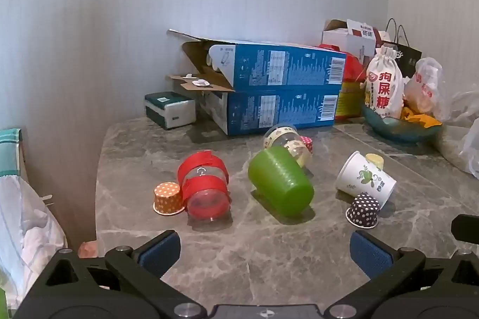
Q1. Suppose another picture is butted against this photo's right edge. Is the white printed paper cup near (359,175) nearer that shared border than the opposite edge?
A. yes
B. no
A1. A. yes

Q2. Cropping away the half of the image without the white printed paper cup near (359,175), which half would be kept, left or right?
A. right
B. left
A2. A. right

